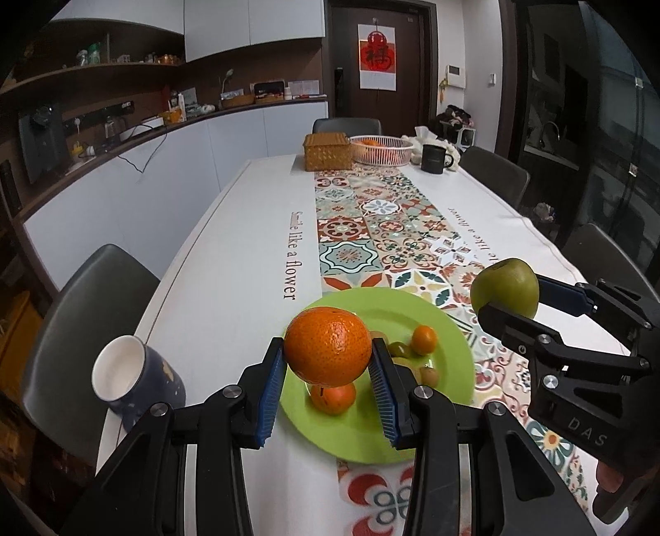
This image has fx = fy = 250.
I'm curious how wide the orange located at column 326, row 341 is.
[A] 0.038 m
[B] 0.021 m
A

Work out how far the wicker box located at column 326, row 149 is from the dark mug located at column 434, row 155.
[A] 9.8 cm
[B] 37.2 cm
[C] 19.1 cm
B

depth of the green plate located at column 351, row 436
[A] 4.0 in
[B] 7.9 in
B

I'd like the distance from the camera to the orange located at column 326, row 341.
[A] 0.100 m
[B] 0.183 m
A

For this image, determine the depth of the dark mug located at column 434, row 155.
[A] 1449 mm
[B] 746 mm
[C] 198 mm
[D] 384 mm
B

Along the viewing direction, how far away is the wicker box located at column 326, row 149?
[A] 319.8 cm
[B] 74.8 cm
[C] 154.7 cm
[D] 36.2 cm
B

